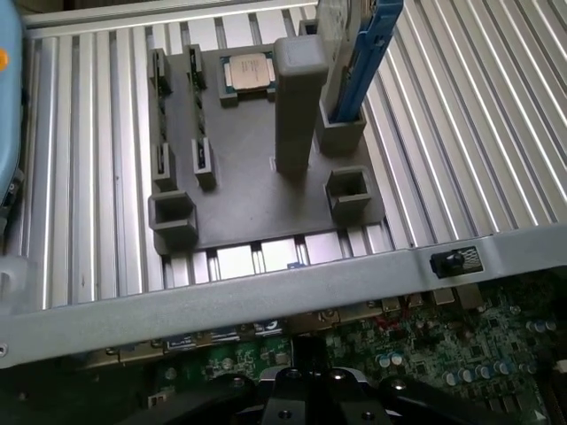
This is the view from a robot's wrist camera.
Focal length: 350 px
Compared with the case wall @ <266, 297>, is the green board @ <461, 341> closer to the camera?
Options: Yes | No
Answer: No
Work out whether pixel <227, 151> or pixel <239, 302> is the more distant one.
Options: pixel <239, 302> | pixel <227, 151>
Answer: pixel <227, 151>
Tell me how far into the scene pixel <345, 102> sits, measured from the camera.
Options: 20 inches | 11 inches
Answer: 11 inches
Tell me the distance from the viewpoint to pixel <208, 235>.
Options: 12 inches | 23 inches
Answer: 12 inches
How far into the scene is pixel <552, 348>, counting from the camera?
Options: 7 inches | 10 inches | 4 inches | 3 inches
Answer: 10 inches
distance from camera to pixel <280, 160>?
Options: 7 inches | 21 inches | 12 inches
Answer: 12 inches
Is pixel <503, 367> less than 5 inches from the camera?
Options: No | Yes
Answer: No
